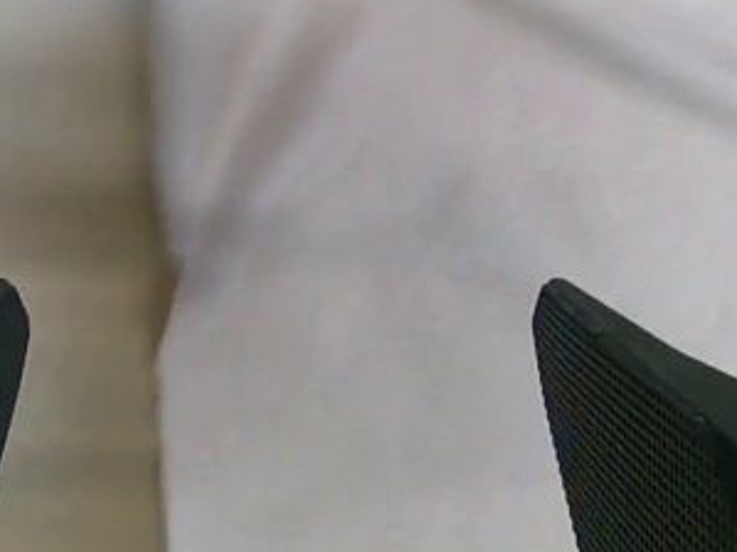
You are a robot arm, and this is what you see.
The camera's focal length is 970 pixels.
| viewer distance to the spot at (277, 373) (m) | 0.237 |
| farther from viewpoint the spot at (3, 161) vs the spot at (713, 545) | spot at (3, 161) |
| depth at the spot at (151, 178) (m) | 0.218 |
